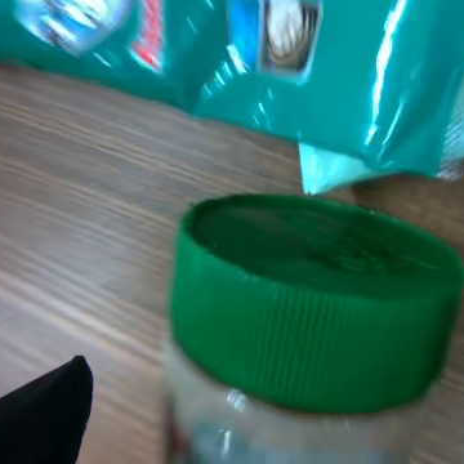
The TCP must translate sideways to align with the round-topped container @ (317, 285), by 0.5 centimeters to the right.
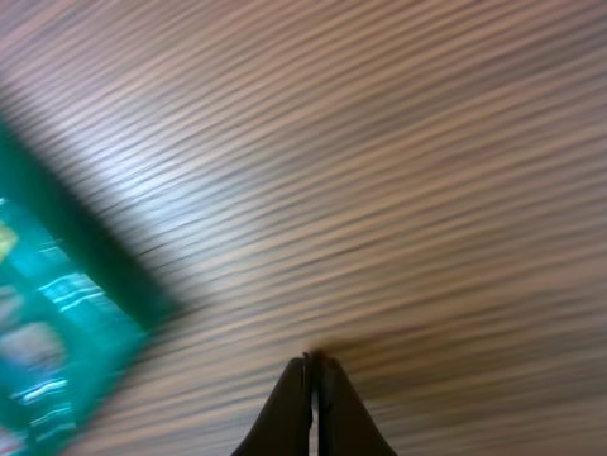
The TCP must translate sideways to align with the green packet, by 7.1 centimeters to the left.
